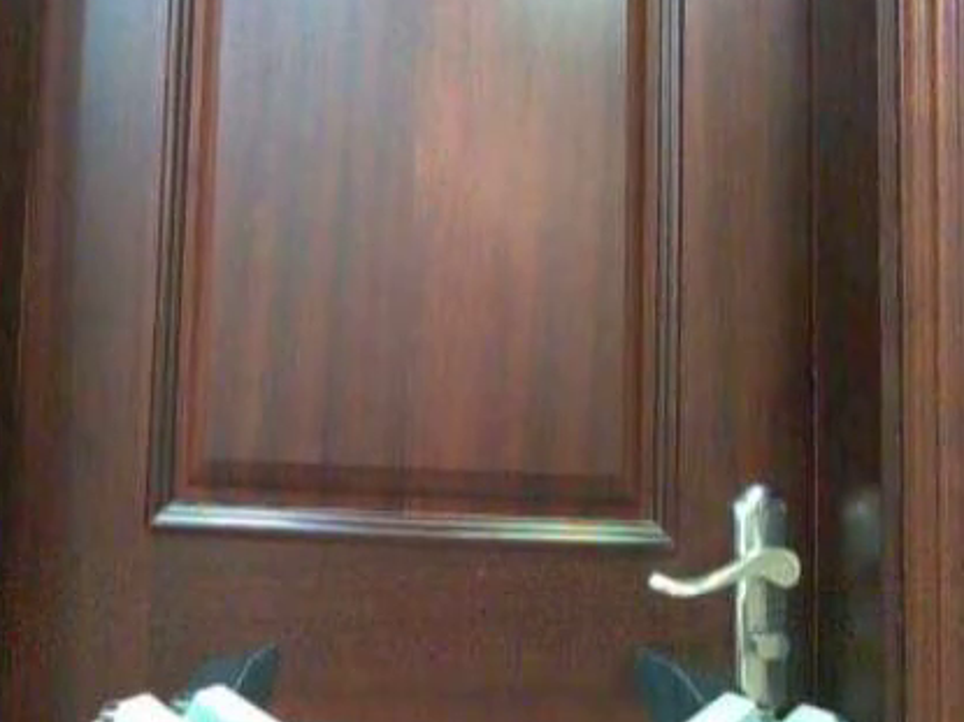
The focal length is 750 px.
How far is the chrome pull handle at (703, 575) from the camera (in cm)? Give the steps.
Actual size: about 11.8 cm
Opposite edges: (648, 582), (801, 564)
Size in the image = sqrt((801 - 648)^2 + (582 - 564)^2) = 154 px
Depth = focal length * actual size / size in the image = 750 * 11.8 / 154 = 57.5 cm
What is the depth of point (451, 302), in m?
0.638
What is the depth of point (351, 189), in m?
0.643
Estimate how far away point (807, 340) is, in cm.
62.9
